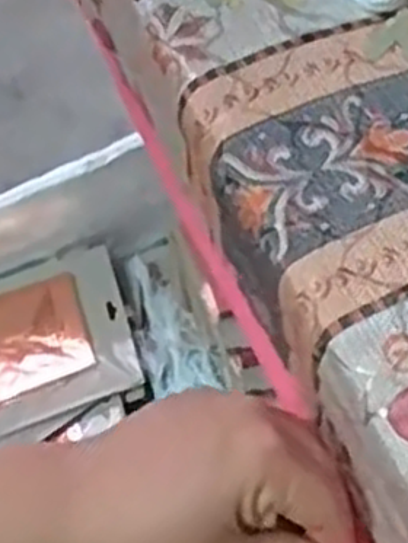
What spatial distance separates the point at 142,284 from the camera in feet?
3.41

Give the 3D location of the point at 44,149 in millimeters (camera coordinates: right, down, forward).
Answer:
(-211, -164, 1293)

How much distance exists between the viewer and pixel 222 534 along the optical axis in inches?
14.34

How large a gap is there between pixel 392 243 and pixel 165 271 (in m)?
0.73

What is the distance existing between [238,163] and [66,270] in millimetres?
672

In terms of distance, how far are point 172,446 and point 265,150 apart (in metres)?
0.12

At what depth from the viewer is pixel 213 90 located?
40.1cm

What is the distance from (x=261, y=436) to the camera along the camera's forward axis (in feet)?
1.18

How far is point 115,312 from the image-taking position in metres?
0.98

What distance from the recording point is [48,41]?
1313 mm

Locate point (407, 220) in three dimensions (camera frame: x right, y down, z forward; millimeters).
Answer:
(79, -20, 370)

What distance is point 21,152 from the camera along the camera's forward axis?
1.29 m

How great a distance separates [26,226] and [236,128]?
0.62 m

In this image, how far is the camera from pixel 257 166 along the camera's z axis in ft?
1.25

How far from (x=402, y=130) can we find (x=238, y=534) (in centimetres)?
16.9

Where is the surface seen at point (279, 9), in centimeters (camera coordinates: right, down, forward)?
(3.3, -11.7, 41.8)

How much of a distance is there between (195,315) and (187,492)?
2.023 ft

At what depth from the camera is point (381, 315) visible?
13.90 inches
